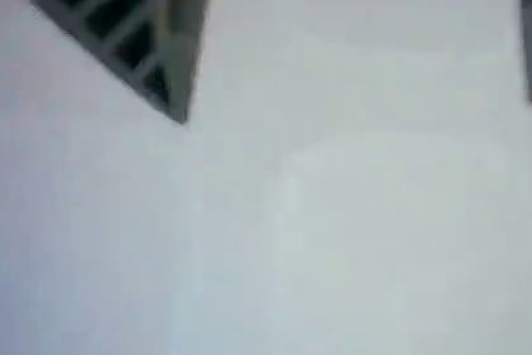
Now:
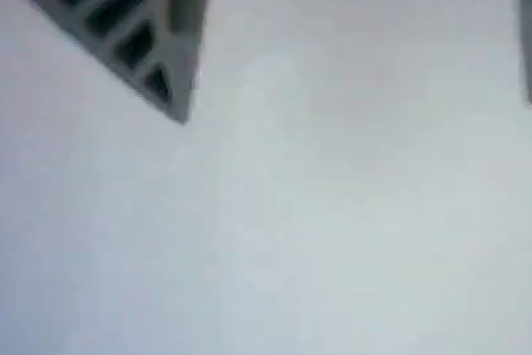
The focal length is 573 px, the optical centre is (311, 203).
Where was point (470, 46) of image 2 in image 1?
[432, 51]
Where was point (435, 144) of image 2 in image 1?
[403, 131]
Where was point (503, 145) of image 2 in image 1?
[451, 132]
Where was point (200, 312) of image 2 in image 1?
[243, 253]
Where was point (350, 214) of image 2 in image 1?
[343, 183]
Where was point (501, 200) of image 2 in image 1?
[447, 172]
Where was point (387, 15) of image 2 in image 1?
[370, 24]
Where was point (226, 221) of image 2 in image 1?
[257, 190]
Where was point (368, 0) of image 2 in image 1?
[355, 10]
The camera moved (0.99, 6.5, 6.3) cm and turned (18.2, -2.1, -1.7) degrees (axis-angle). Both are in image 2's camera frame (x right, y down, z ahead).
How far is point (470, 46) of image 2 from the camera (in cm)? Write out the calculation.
Same point in image 1: (432, 51)
Lens distortion: small
Corrected for the turn = (432, 51) rotated by (-18.2, 2.1, 1.7) degrees = (452, 240)
Parallax in y = 240 - 46 = 194 px
Pixels from centre = 240 - 203 = 37 px
Depth = (focal length × move down - pixels from centre × move ahead) / parallax = (573 × 6.5 - 37 × 6.3) / 194 = (3724.5 - 233.1) / 194 = 3491.4 / 194 = 18.0 cm
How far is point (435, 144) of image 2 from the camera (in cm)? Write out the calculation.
Same point in image 1: (403, 131)
Lens distortion: small
Corrected for the turn = (403, 131) rotated by (-18.2, 2.1, 1.7) degrees = (425, 318)
Parallax in y = 318 - 144 = 174 px
Pixels from centre = 318 - 203 = 115 px
Depth = (focal length × move down - pixels from centre × move ahead) / parallax = (573 × 6.5 - 115 × 6.3) / 174 = (3724.5 - 724.5) / 174 = 3000 / 174 = 17.2 cm
